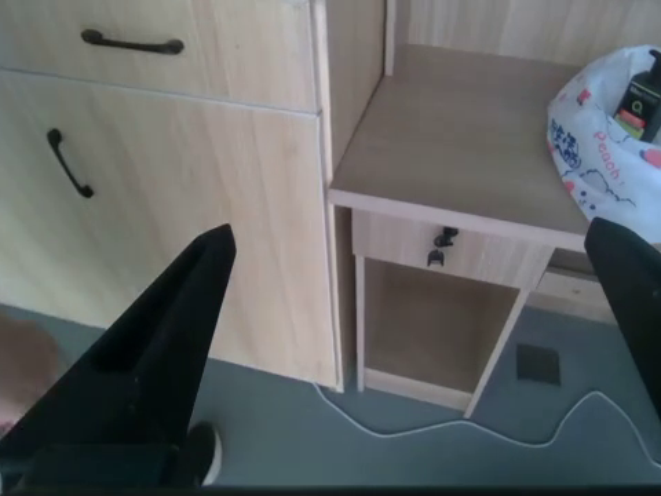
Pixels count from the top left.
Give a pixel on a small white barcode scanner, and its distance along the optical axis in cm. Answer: I can't answer that: there isn't a small white barcode scanner in the photo.
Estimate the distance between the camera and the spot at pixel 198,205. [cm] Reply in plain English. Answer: Roughly 66.0 centimetres from the viewpoint.
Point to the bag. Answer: 642,145
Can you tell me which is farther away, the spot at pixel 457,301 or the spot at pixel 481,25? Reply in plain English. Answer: The spot at pixel 457,301 is more distant.
